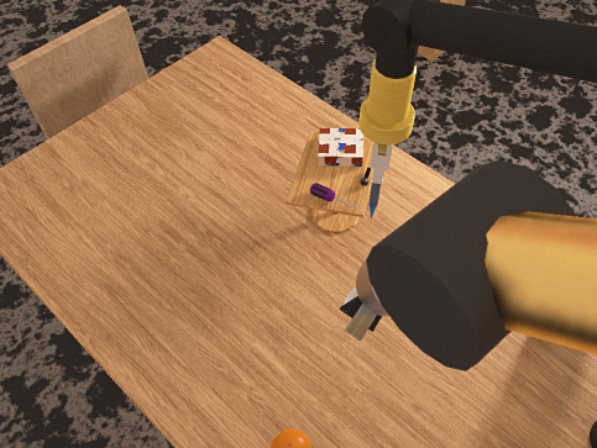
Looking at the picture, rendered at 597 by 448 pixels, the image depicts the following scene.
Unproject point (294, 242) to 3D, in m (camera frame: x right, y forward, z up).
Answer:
(-0.007, 1.224, -0.037)

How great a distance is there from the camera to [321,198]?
1.100 metres

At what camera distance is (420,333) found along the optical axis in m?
0.450

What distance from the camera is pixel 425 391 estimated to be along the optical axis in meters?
1.028

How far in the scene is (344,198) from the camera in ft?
3.638

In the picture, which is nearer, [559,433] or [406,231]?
[406,231]

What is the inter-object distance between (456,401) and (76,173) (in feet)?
3.034

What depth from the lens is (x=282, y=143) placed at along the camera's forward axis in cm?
138.6

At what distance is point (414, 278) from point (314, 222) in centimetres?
84.0

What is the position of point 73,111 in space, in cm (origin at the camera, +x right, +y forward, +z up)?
(-65.2, 180.4, 32.8)

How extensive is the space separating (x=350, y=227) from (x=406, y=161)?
0.740 ft

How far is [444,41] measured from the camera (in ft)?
2.140

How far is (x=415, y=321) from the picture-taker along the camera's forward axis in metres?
0.445

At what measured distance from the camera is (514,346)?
3.499 ft

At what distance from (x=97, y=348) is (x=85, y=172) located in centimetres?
43.4
